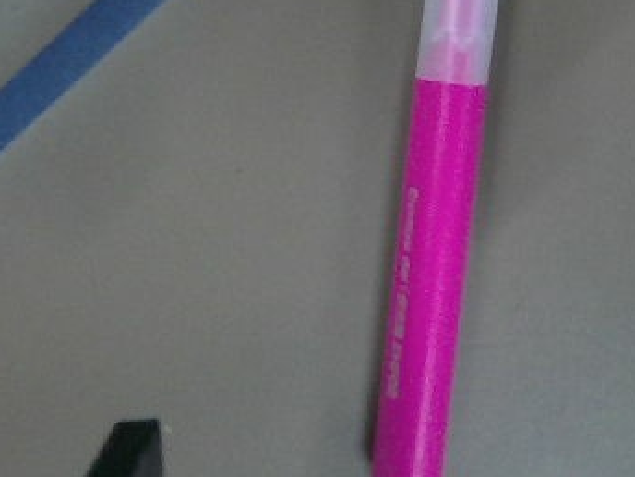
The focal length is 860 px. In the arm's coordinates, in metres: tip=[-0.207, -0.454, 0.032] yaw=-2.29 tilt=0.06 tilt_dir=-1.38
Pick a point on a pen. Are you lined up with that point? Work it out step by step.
Pen: at (434, 313)
Going straight down, the gripper lands at: (404, 385)
Gap right in the picture: about 0.007 m
Gap up in the picture: about 0.017 m
Picture right, in the arm's axes = (cos(yaw), sin(yaw)) = (cos(-2.29), sin(-2.29)) = (-0.659, -0.752)
Picture up, in the arm's axes = (-sin(yaw), cos(yaw)) = (0.752, -0.659)
Move = gap right * picture right + gap up * picture up = 0.007 * (-0.659, -0.752) + 0.017 * (0.752, -0.659) = (0.008, -0.016) m
Goal = tip + move = (-0.207, -0.454) + (0.008, -0.016) = (-0.199, -0.470) m
Length of the move = sqrt(0.008^2 + (-0.016)^2) = 0.018 m
Lined up (within 0.02 m)? 0.018 < 0.02, so yes
